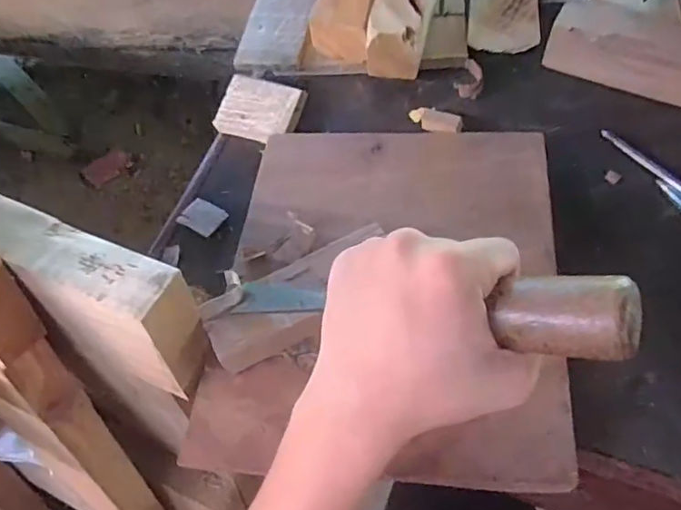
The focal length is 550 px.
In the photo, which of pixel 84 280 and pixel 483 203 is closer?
pixel 84 280

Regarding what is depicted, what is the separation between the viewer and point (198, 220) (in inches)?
17.21

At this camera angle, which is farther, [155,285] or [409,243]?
[155,285]

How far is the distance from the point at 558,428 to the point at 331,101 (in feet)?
1.057

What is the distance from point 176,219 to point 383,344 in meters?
0.272

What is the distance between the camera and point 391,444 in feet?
0.746

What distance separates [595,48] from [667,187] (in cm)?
12.4

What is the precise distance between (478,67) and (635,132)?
0.137 m

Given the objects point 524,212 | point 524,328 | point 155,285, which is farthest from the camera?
point 524,212

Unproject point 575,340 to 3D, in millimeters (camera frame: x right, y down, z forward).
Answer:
(89, 33, 209)

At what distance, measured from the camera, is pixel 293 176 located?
1.383 feet

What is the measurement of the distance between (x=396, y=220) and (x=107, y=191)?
46.48 inches

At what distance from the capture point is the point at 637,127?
42.5 cm

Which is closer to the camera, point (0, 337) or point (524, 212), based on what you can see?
point (0, 337)

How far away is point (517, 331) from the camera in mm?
221

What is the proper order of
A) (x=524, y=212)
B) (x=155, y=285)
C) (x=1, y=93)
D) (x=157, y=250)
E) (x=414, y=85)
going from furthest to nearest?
(x=1, y=93) > (x=414, y=85) > (x=157, y=250) > (x=524, y=212) > (x=155, y=285)

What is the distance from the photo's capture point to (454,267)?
0.216m

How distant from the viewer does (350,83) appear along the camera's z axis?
494 mm

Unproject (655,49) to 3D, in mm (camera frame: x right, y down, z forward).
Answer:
(239, -156, 424)

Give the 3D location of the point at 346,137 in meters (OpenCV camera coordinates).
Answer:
(0.004, -0.093, 0.434)

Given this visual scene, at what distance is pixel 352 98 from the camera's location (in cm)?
48.8

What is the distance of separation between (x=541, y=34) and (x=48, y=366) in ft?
1.534

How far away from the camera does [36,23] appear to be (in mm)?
1122
